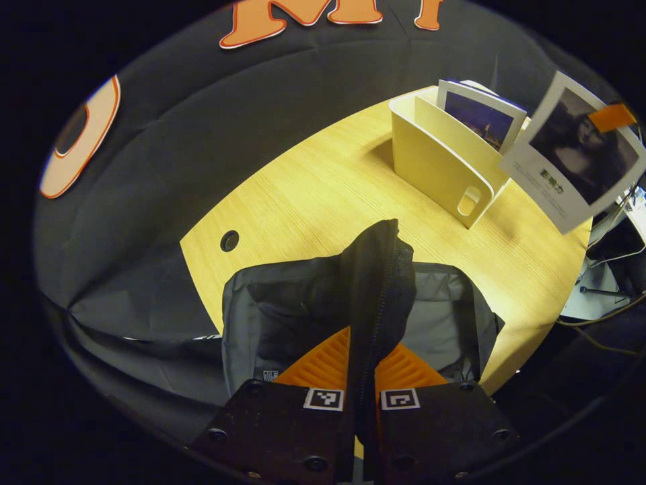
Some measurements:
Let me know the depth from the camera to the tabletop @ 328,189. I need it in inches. Looks like 18 inches.
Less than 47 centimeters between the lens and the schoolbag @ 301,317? Yes
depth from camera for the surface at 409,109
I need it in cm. Looks like 31 centimeters.
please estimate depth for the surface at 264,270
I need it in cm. Looks like 36 centimeters.
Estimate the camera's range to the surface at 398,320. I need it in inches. Looks like 5 inches.
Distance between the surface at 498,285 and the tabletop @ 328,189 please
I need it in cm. That's roughly 42 centimeters.
